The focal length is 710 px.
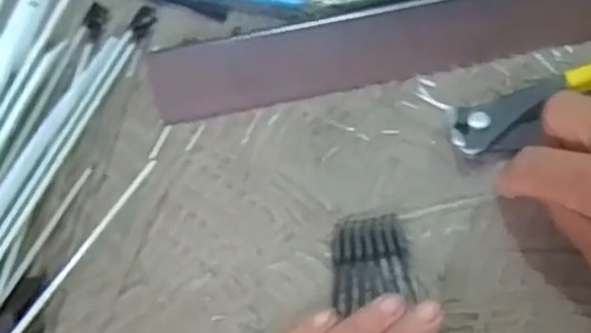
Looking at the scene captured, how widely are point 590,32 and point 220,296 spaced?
22.6 cm

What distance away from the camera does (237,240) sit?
0.334 metres

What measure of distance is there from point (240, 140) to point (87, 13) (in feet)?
0.399

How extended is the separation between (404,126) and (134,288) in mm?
145

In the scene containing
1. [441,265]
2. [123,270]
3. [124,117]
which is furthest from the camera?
[124,117]

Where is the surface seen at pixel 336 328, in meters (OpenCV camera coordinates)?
(0.017, 0.066, 0.291)

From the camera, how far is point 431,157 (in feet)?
1.107

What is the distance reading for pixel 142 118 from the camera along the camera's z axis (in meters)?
0.379

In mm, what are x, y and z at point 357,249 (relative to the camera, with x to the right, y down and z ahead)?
(28, 37, 316)

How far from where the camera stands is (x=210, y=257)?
1.101 ft

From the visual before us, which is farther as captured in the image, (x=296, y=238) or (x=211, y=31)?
(x=211, y=31)

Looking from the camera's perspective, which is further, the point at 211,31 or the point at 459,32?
the point at 211,31

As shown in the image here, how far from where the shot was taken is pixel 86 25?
0.403 meters

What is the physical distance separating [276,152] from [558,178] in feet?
0.472

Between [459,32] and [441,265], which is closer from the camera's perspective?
[441,265]

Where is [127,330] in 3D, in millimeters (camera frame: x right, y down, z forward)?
(-71, 71, 325)

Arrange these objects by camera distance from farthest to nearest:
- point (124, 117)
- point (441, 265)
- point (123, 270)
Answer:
1. point (124, 117)
2. point (123, 270)
3. point (441, 265)

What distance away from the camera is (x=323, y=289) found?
311mm

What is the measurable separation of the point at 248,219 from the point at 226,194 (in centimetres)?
1.9

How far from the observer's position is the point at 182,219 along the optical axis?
13.63 inches

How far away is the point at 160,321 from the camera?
1.063ft

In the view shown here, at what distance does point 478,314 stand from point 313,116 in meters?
0.130

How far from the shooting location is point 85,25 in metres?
0.401
